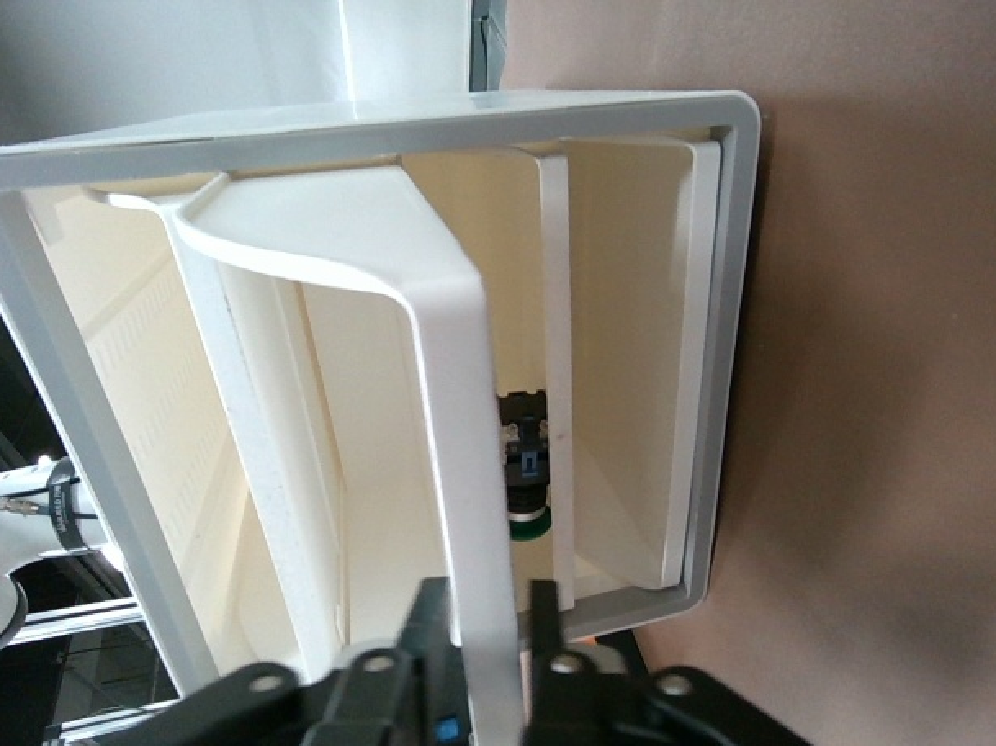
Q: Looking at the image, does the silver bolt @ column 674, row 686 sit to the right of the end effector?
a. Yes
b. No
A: a
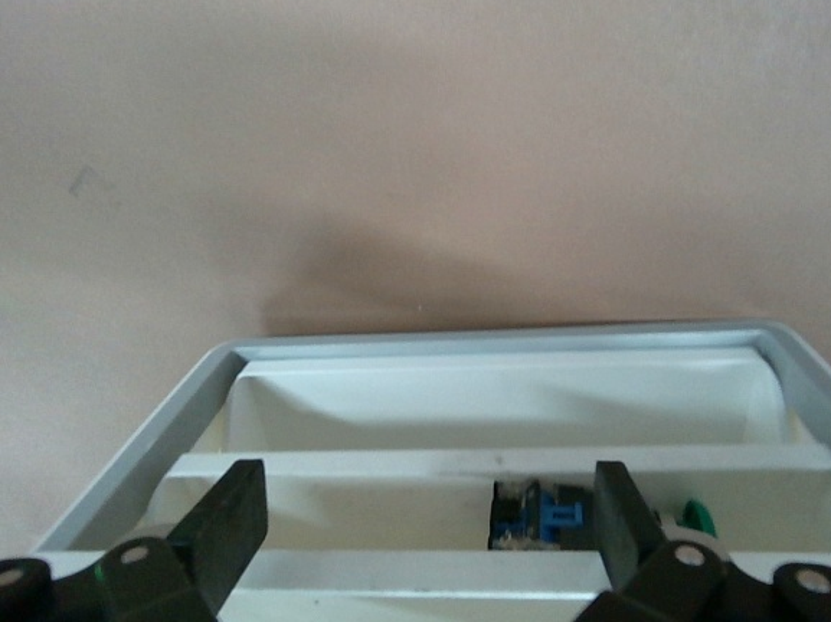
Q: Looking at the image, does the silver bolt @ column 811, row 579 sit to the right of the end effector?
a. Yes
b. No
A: a
